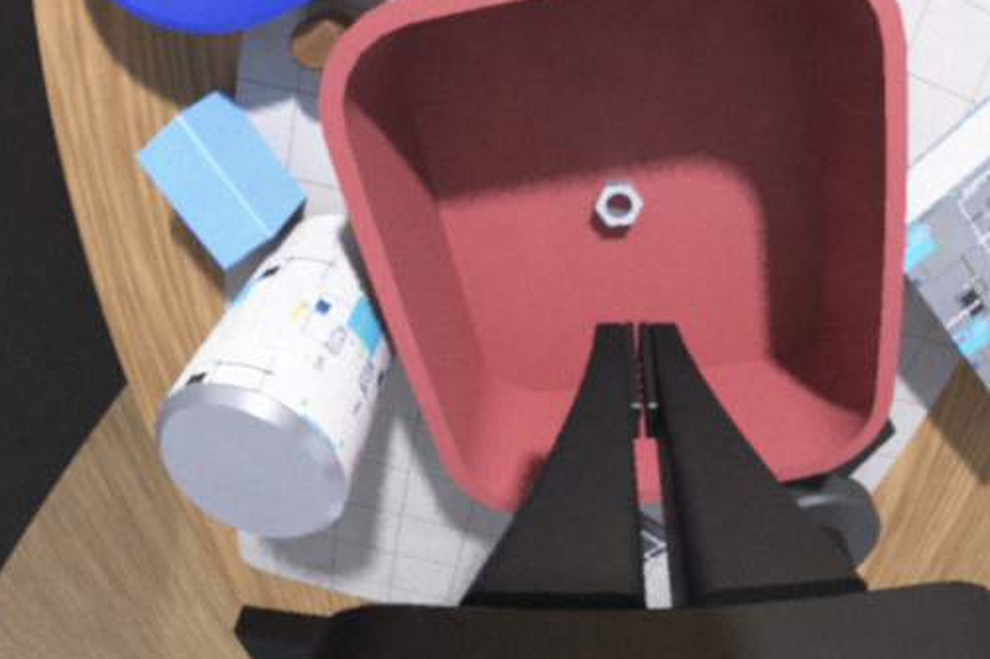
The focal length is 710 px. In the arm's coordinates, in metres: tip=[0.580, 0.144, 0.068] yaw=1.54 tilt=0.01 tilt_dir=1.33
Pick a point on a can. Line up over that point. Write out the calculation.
Can: at (284, 388)
Where the gripper would land: (613, 155)
Gap right in the image: about -0.098 m
Gap up in the image: about -0.028 m
Image right, in the arm's axes = (cos(yaw), sin(yaw)) = (cos(1.54), sin(1.54)) = (0.031, 1.000)
Image up, in the arm's axes = (-sin(yaw), cos(yaw)) = (-1.000, 0.031)
Move = gap right * image right + gap up * image up = -0.098 * (0.031, 1.000) + (-0.028) * (-1.000, 0.031) = (0.025, -0.099) m
New position = tip + move = (0.580, 0.144) + (0.025, -0.099) = (0.605, 0.045) m
Distance to move = sqrt(0.025^2 + (-0.099)^2) = 0.102 m
Lined up before the move (within 0.02 m)? 0.102 >= 0.02, so no
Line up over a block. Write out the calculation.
Block: at (221, 178)
Where the gripper would land: (613, 155)
Gap right in the image: about -0.143 m
Gap up in the image: about 0.011 m, ignoring height (the point only appears below the landing spot because of the viewpoint)
Image right, in the arm's axes = (cos(yaw), sin(yaw)) = (cos(1.54), sin(1.54)) = (0.031, 1.000)
Image up, in the arm's axes = (-sin(yaw), cos(yaw)) = (-1.000, 0.031)
Move = gap right * image right + gap up * image up = -0.143 * (0.031, 1.000) + 0.011 * (-1.000, 0.031) = (-0.015, -0.143) m
New position = tip + move = (0.580, 0.144) + (-0.015, -0.143) = (0.565, 0.001) m
Distance to move = sqrt((-0.015)^2 + (-0.143)^2) = 0.144 m
Lined up before the move (within 0.02 m)? 0.144 >= 0.02, so no
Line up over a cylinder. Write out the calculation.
Cylinder: at (317, 38)
Where the gripper would land: (613, 155)
Gap right in the image: about -0.104 m
Gap up in the image: about 0.055 m
Image right, in the arm's axes = (cos(yaw), sin(yaw)) = (cos(1.54), sin(1.54)) = (0.031, 1.000)
Image up, in the arm's axes = (-sin(yaw), cos(yaw)) = (-1.000, 0.031)
Move = gap right * image right + gap up * image up = -0.104 * (0.031, 1.000) + 0.055 * (-1.000, 0.031) = (-0.058, -0.102) m
New position = tip + move = (0.580, 0.144) + (-0.058, -0.102) = (0.522, 0.042) m
Distance to move = sqrt((-0.058)^2 + (-0.102)^2) = 0.117 m
Lined up before the move (within 0.02 m)? 0.117 >= 0.02, so no
